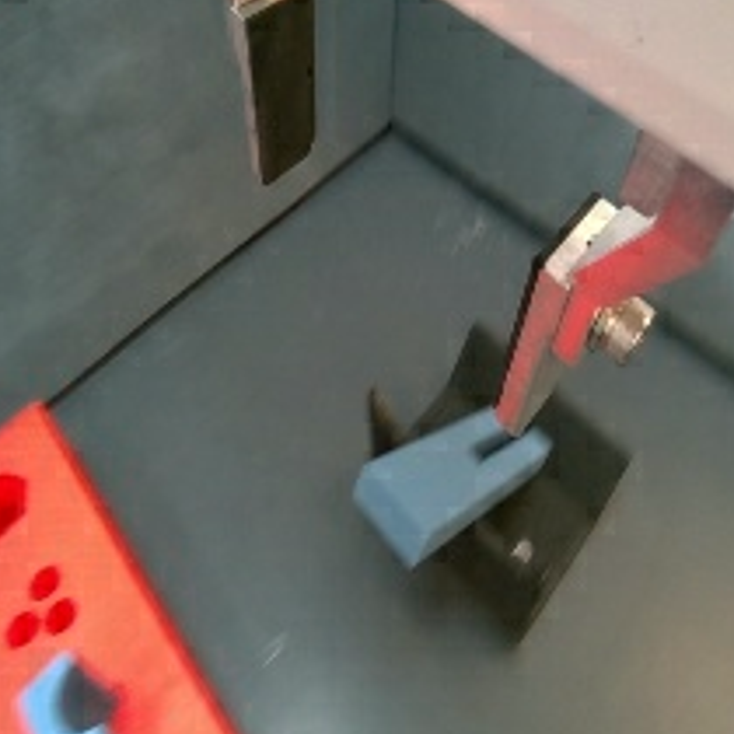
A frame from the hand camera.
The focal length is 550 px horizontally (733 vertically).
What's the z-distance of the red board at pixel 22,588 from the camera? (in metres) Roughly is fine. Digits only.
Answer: 0.29
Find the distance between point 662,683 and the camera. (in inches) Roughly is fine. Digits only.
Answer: 12
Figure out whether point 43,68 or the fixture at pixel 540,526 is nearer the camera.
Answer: fixture at pixel 540,526
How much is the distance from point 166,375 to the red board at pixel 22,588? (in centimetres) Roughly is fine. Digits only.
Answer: 16
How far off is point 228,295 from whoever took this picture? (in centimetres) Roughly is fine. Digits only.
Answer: 46
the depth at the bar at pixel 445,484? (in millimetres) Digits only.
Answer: 274
